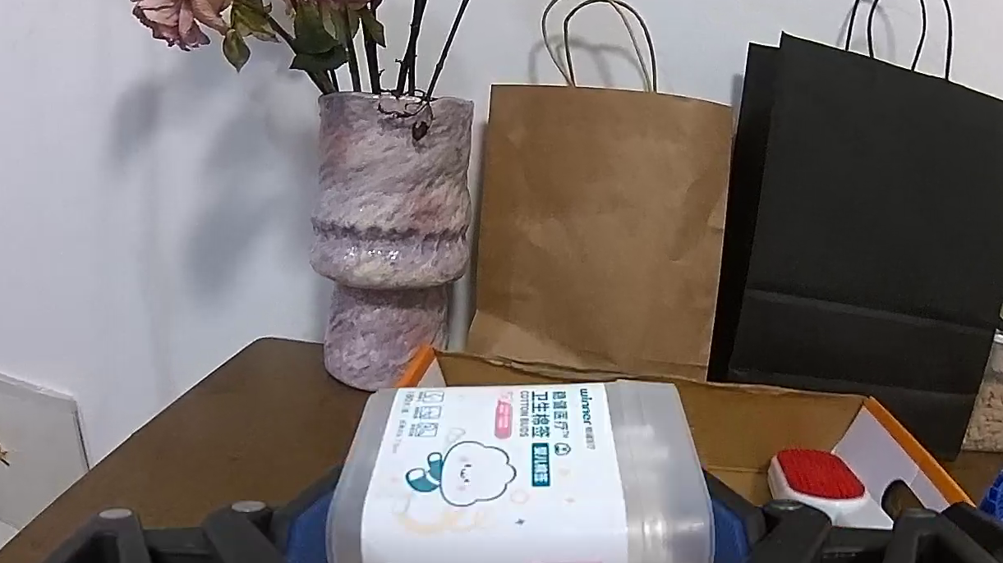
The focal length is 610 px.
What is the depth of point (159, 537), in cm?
8.5
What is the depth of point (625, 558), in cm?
11.0
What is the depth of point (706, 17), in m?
0.479
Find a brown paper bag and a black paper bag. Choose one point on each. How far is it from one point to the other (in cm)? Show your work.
Brown paper bag: pixel (603, 185), depth ≈ 47.7 cm
Black paper bag: pixel (876, 178), depth ≈ 40.6 cm
Gap across the image ≈ 20.9 cm
Depth gap = 47.7 - 40.6 = 7.1 cm
Distance = √(gap across the image² + depth gap²) = √(20.9² + 7.1²) = 22.1 cm
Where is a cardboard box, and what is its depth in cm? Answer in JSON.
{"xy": [744, 427], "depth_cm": 41.5}
